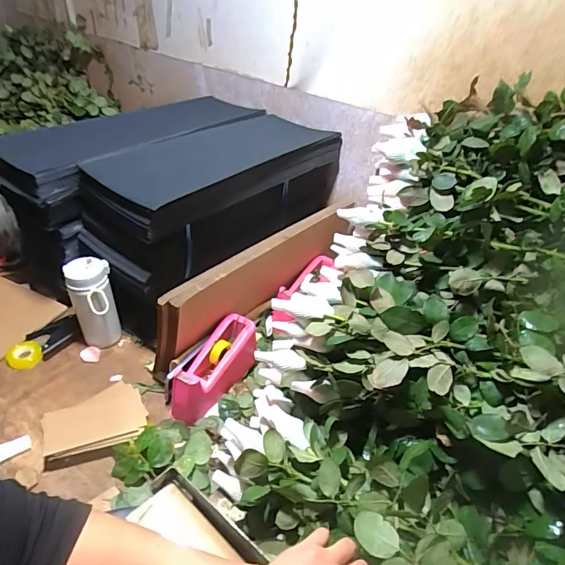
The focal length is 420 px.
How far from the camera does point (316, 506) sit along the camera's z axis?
20.92 inches

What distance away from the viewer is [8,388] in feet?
2.545

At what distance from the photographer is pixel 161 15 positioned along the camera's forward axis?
1.430 metres

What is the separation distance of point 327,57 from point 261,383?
2.819ft

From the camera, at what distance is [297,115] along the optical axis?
1.084 m

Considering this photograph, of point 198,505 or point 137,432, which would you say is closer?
point 198,505

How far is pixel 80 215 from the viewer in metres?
0.822

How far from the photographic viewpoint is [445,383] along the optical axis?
0.547 meters

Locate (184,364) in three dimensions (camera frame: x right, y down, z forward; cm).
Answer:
(-17.5, 14.7, 74.4)

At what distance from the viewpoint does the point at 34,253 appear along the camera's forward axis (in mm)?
1046

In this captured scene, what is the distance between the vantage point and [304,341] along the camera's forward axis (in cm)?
66.5

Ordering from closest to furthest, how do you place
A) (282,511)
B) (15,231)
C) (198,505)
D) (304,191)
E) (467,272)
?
(198,505) < (282,511) < (467,272) < (304,191) < (15,231)

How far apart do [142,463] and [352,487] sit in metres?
0.336

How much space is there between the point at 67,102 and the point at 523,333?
1.613 m

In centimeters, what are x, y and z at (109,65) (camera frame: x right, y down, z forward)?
(-64.3, -80.6, 154.6)

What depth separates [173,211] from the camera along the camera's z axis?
2.276ft

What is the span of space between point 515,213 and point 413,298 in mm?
207

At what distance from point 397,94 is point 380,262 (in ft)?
1.414

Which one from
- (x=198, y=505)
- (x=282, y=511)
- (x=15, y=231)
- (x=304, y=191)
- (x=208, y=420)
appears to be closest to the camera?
(x=198, y=505)

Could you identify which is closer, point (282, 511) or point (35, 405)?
point (282, 511)

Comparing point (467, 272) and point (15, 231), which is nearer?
point (467, 272)

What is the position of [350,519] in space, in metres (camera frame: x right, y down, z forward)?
(0.083, 0.292, 0.512)

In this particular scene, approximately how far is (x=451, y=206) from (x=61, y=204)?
0.695m
